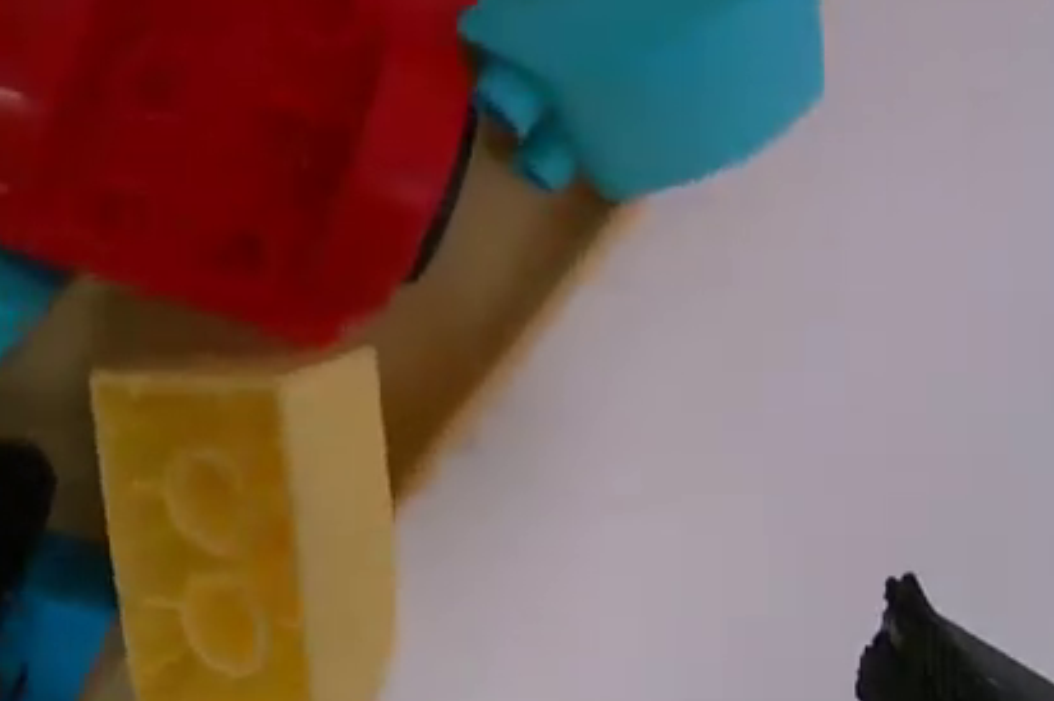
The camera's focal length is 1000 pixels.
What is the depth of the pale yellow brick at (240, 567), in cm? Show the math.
True size ≈ 3.6 cm
Endpoints: (115, 577), (394, 555)
Size in the image = √((394 - 115)² + (577 - 555)²) = 280 px
Distance from the camera = focal length · true size / size in the image = 1000 · 3.6 / 280 = 12.9 cm
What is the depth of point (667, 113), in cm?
12.2
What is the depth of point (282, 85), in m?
0.117
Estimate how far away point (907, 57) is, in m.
0.164
